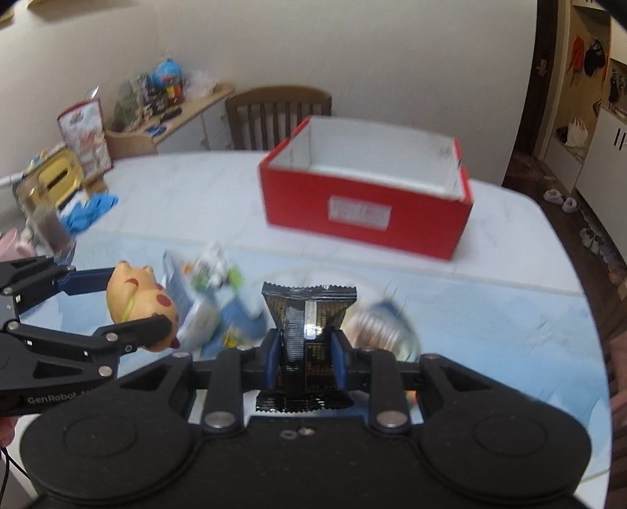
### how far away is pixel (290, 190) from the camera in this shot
Around 39 centimetres

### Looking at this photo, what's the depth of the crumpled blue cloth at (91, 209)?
Around 52 centimetres

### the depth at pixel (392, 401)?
Around 6 centimetres

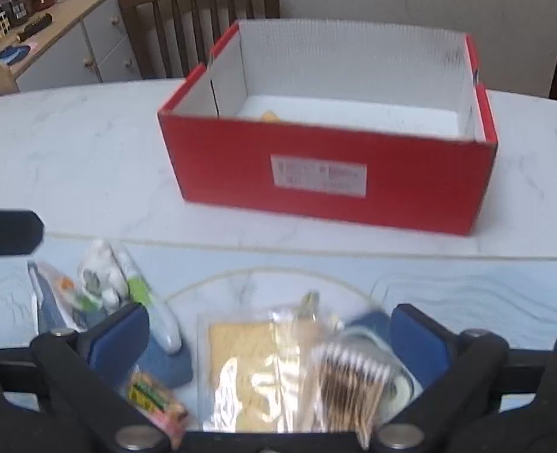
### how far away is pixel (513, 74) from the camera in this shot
Around 121 centimetres

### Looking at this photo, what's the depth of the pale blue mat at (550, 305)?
Around 32 centimetres

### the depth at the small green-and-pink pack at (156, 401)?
Around 29 centimetres

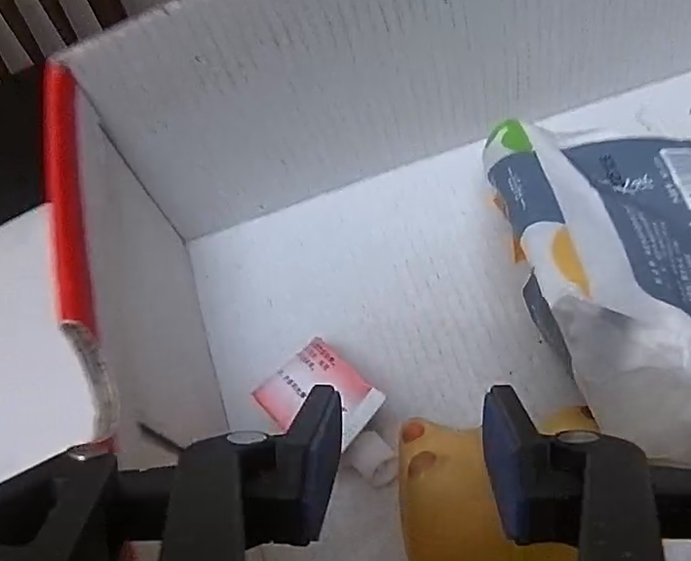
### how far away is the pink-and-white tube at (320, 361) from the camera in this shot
Around 23 centimetres

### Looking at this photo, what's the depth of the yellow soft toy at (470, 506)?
Around 18 centimetres

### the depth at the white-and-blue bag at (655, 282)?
Around 16 centimetres

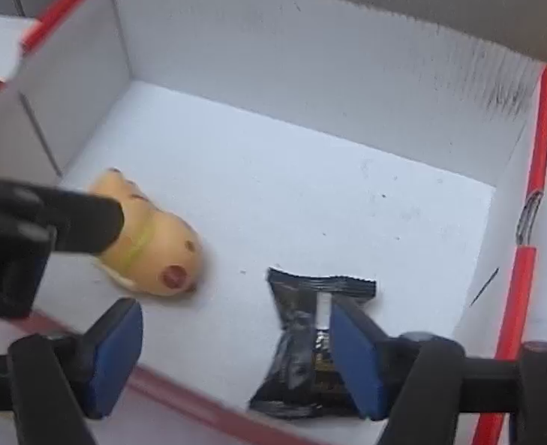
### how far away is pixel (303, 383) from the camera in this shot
Around 26 centimetres

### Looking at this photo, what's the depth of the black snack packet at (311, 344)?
Around 27 centimetres

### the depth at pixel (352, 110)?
Around 35 centimetres

